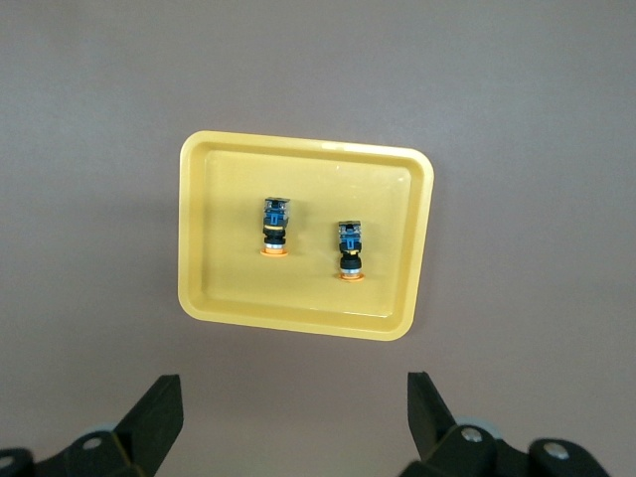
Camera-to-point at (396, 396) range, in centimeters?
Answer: Approx. 57.9 cm
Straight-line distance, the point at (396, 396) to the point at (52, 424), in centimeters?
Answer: Approx. 57.1 cm
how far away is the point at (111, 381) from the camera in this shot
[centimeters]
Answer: Approx. 61.3 cm
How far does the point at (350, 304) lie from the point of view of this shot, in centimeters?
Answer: Approx. 55.8 cm
